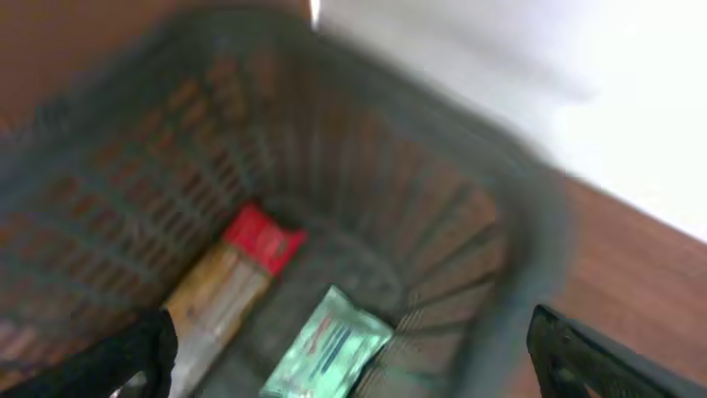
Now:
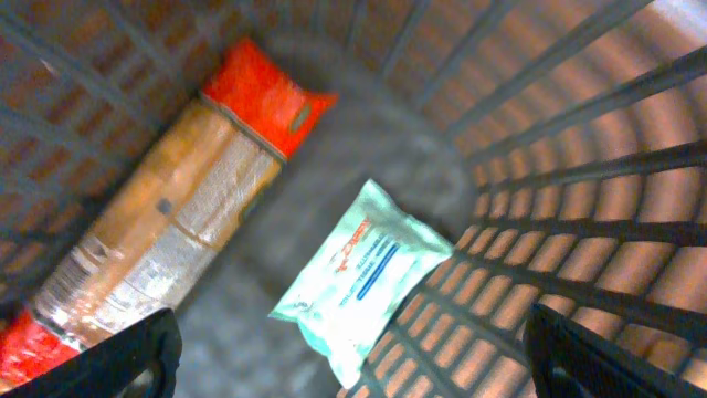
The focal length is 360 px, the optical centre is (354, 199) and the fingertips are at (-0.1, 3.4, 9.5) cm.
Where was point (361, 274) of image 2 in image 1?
[324, 353]
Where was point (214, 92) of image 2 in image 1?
[228, 236]
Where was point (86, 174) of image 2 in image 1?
[145, 292]
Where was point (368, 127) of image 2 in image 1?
[329, 251]
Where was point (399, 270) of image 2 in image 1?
[351, 348]
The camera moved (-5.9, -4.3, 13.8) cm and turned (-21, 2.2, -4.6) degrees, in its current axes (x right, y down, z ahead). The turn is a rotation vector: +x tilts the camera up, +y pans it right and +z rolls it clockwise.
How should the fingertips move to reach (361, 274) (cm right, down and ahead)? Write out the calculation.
Match in image 1: (324, 353)
Lens distortion: small
Without the rotation = (324, 353) rotated by (21, -2.2, 4.6) degrees = (307, 210)
Parallax in y = 210 - 274 = -64 px
Pixels from centre = 210 - 199 = 11 px
Depth = (focal length * move down - pixels from centre * move ahead) / parallax = (360 * (-4.3) - 11 * 13.8) / (-64) = (-1548 - 151.8) / (-64) = -1699.8 / (-64) = 26.6 cm
Right of the camera = (x - centre x) * depth / focal length = (361 - 354) * 26.6 / 360 = 0.5 cm
Down from the camera = (y - centre y) * depth / focal length = (274 - 199) * 26.6 / 360 = 5.5 cm
From the fingertips = (right, down, depth) - fingertips = (0.5, 5.5, 26.6) - (-0.1, 3.4, 9.5) = (0.6, 2.1, 17.1) cm
Would the fingertips close on that exact spot? no
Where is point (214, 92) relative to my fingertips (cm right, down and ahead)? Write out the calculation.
Match in image 1: (228, 236)
Lens distortion: small
Without the rotation = (228, 236) rotated by (21, -2.2, 4.6) degrees = (210, 90)
Parallax in x = 210 - 214 = -4 px, too small to triangulate
Depth ≈ 25.2 cm
Right of the camera = (x - centre x) * depth / focal length = (214 - 354) * 25.2 / 360 = -9.8 cm
Down from the camera = (y - centre y) * depth / focal length = (92 - 199) * 25.2 / 360 = -7.5 cm
From the fingertips = (right, down, depth) - fingertips = (-9.8, -7.5, 25.2) - (-0.1, 3.4, 9.5) = (-9.7, -10.9, 15.7) cm
Would the fingertips close on that exact spot? no
